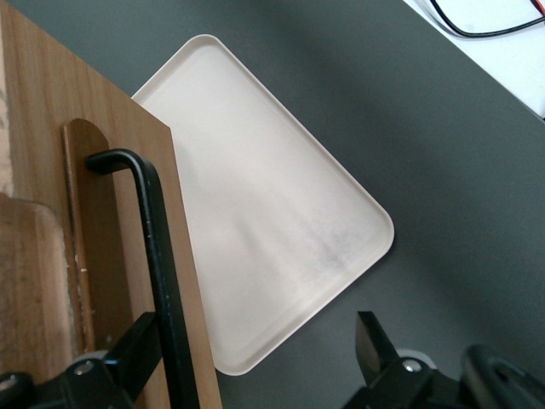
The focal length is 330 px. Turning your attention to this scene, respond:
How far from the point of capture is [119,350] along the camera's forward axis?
0.11 m

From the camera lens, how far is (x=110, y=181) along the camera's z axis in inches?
7.06

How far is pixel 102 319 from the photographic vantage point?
0.468 ft

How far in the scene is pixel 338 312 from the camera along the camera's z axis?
374 mm

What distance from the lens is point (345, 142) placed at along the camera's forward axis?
395 mm

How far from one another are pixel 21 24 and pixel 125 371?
161 mm

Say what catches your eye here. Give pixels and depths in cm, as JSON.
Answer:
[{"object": "handle", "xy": [163, 265], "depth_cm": 14.5}]

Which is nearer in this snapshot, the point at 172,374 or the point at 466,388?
the point at 466,388

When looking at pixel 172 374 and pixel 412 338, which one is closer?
pixel 172 374

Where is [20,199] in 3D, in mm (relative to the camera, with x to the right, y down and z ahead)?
(-100, -2, 127)

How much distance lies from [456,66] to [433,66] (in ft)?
0.08

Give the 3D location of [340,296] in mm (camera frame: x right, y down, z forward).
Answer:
(73, 105, 376)

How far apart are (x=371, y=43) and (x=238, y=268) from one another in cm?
32.4

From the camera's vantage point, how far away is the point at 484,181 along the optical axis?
1.167 ft

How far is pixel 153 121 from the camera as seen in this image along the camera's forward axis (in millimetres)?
262

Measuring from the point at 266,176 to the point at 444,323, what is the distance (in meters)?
0.26

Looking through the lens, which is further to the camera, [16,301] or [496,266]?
[496,266]

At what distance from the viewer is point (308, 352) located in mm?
376
